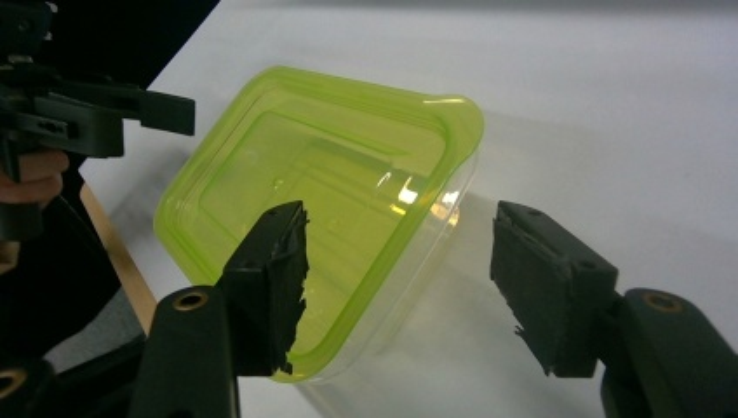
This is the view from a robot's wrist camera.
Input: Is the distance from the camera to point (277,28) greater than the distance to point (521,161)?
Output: Yes.
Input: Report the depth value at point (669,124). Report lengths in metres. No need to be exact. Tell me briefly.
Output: Point (669,124) lies at roughly 0.14 m from the camera.
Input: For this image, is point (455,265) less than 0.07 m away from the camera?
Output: No.
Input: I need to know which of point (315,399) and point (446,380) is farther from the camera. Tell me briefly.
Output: Of the pair point (315,399) and point (446,380), the one farther out is point (315,399).
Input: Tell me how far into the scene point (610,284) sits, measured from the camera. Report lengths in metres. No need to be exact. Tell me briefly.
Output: Measured from the camera, point (610,284) is 0.06 m away.
